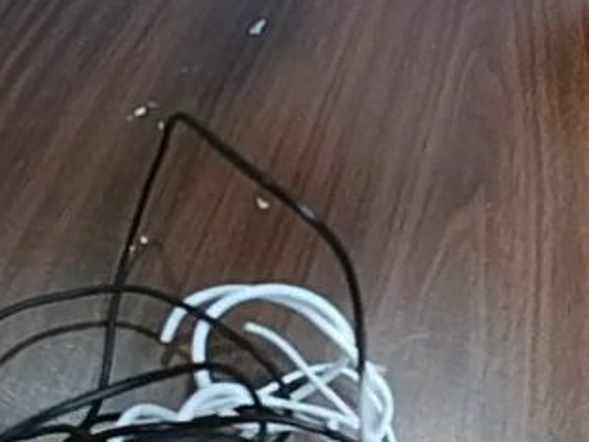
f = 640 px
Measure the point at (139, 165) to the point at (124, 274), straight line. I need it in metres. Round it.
0.04 m.
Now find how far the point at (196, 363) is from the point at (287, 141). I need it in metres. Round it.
0.08 m.
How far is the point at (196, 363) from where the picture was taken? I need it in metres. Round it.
0.16 m.
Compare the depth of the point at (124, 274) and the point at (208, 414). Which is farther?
The point at (124, 274).
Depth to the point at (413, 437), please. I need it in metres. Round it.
0.17 m.
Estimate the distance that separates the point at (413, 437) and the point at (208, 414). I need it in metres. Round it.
0.06 m.
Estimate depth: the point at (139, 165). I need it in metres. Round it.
0.19 m.
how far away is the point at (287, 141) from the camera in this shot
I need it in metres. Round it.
0.21 m.
